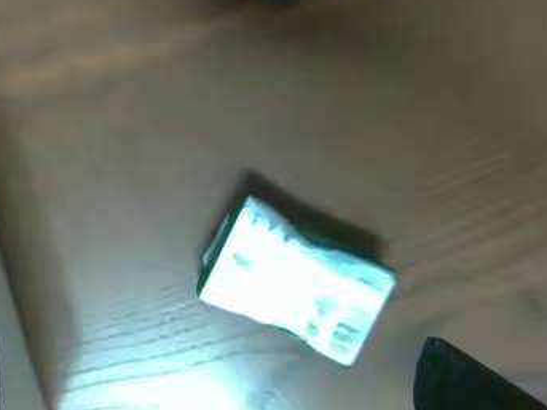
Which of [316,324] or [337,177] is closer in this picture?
[316,324]

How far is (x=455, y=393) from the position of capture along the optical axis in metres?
0.085

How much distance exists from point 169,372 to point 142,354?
0.018 m

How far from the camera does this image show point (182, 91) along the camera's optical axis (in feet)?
0.909

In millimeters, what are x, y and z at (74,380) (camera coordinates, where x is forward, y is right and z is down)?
(281, -112, 99)

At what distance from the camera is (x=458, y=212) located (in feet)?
0.984

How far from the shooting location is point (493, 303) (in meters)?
0.306

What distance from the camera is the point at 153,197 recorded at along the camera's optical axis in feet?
0.916

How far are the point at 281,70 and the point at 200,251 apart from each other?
108mm

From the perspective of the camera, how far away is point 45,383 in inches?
11.00

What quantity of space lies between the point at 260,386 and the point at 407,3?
0.226 meters

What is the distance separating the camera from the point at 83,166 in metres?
0.273

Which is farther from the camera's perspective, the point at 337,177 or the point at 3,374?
the point at 337,177

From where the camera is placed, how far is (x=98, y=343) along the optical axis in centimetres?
28.1

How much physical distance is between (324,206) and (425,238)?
2.30 inches

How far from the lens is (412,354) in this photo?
11.93 inches

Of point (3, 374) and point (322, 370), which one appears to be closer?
point (3, 374)

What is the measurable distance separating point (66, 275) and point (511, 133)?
0.257 m

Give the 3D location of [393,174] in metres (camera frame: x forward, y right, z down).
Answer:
(0.294, 0.064, -0.017)

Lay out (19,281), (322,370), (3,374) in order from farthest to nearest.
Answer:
(322,370) > (19,281) > (3,374)

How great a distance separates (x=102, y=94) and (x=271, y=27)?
0.325 feet

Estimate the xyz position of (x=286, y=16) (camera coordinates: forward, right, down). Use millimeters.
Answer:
(281, 6, -102)

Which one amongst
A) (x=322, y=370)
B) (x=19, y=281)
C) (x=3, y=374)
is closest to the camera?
(x=3, y=374)
